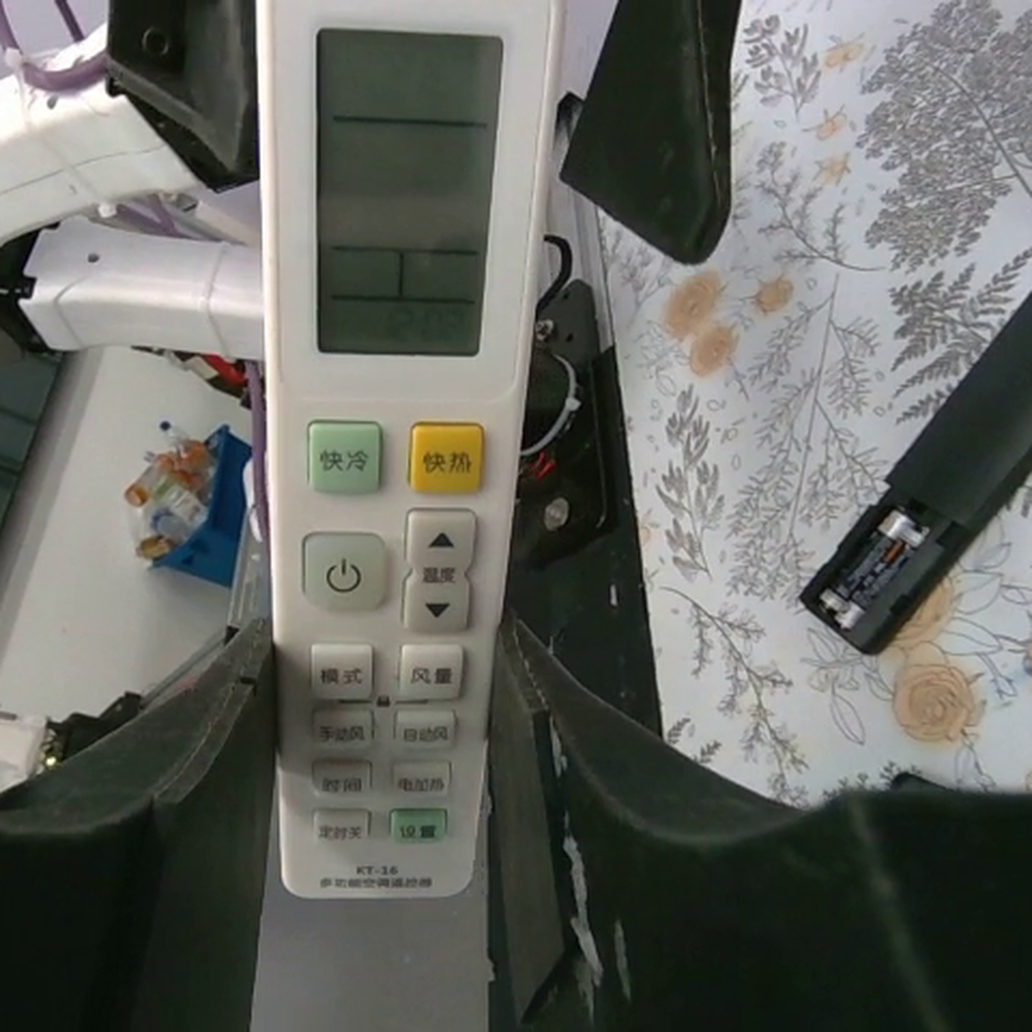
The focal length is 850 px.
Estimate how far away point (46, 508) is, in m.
2.404
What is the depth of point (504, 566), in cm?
12.6
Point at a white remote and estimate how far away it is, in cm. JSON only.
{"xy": [405, 108], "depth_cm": 9.8}
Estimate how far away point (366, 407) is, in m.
0.115
